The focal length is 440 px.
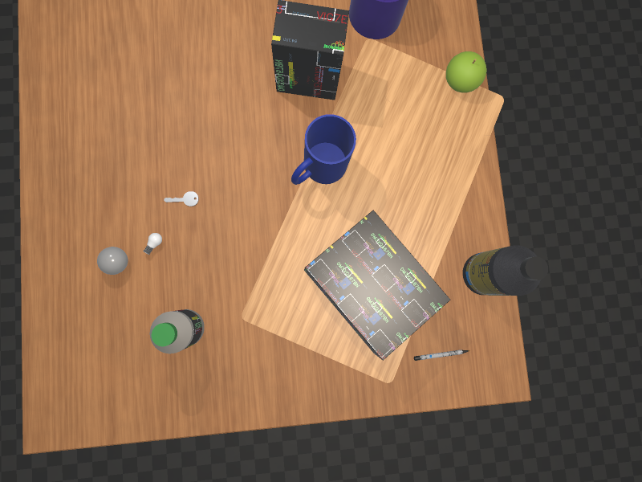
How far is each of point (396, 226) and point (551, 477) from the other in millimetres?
1288

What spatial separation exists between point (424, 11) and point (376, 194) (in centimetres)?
34.1

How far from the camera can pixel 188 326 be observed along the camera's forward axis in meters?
0.608

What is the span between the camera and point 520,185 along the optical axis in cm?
159.6

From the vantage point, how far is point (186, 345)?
608 mm

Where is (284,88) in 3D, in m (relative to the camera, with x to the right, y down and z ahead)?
(-0.060, -0.251, 0.728)

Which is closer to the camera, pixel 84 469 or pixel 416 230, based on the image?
pixel 416 230

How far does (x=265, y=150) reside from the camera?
28.74 inches

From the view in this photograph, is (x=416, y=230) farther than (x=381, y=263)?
Yes

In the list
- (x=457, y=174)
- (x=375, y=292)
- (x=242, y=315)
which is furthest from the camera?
(x=457, y=174)

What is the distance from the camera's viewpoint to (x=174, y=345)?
593 mm

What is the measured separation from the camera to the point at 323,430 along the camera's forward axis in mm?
1462

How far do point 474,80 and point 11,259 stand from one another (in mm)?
1528

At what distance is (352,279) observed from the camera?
2.071 feet

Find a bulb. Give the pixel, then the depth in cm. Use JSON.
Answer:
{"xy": [152, 243], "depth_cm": 68.5}

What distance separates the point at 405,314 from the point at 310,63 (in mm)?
386

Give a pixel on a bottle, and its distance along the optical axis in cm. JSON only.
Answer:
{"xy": [176, 330], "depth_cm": 58.8}

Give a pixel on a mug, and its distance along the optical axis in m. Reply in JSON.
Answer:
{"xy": [328, 147], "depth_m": 0.731}

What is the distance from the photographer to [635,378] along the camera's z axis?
1535mm

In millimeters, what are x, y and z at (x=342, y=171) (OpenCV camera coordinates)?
(33, -107, 682)

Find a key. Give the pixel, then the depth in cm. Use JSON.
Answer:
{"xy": [186, 199], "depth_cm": 71.1}
